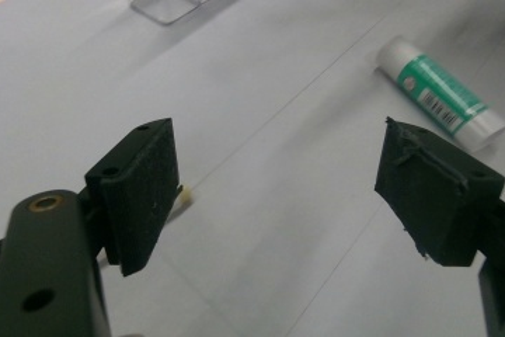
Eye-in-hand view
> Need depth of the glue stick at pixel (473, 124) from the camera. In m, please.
0.18m
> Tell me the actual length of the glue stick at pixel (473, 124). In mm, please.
96mm
